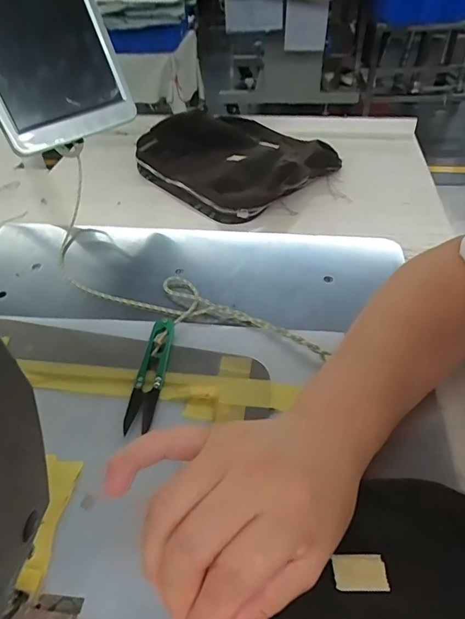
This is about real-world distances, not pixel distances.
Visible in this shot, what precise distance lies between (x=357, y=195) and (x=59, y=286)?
37.2 centimetres

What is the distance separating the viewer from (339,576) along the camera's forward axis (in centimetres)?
24.3

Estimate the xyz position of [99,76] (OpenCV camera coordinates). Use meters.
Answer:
(-0.150, -0.262, 0.493)

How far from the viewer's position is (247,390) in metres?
0.34

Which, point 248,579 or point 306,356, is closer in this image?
point 248,579

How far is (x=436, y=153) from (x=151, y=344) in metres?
2.68

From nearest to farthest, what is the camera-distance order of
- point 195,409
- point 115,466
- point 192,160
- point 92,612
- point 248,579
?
point 248,579 < point 115,466 < point 92,612 < point 195,409 < point 192,160

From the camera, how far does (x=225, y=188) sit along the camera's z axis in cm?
59.8

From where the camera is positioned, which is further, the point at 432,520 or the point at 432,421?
the point at 432,421

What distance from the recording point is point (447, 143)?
2441 mm

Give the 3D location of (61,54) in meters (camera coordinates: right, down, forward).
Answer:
(-0.183, -0.273, 0.469)

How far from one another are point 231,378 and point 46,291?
0.707 ft

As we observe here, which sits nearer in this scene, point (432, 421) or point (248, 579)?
point (248, 579)

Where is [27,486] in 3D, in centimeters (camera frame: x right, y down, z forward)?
(-7.4, 6.4, 15.8)

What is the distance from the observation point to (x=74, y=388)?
0.35m

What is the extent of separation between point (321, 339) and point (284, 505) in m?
0.20

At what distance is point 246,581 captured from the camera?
0.16 meters

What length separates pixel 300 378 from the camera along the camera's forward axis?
13.53 inches

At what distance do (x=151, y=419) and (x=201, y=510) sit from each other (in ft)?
0.51

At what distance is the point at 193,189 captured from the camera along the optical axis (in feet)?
1.85

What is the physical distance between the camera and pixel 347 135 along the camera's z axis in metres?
0.71

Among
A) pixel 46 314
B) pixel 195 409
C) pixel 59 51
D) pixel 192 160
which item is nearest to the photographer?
pixel 195 409
